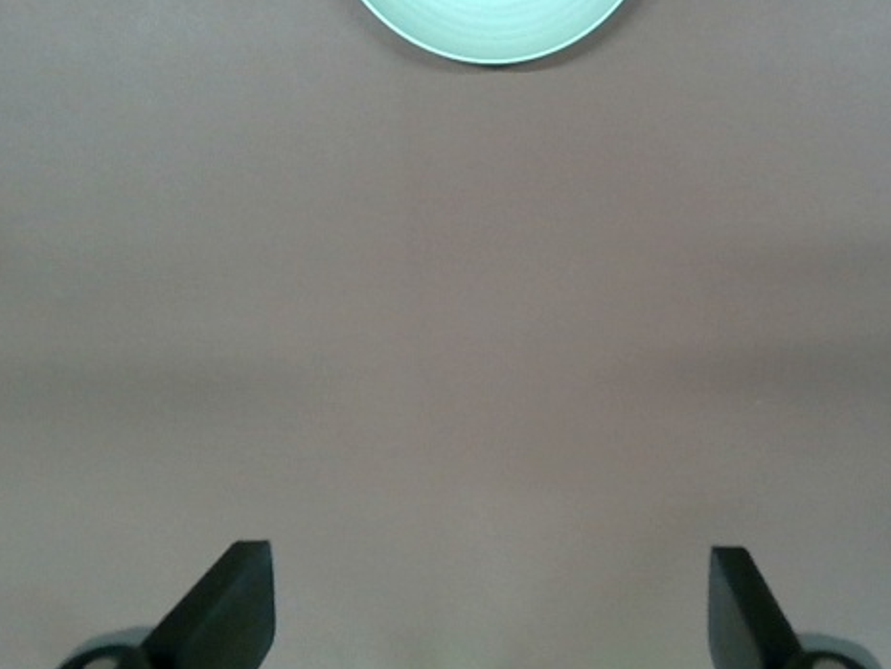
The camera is 549 millimeters above the tabletop.
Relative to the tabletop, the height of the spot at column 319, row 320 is 0 millimeters.
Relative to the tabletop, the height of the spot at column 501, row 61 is 19 millimeters.
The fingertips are 407 millimeters off the tabletop.
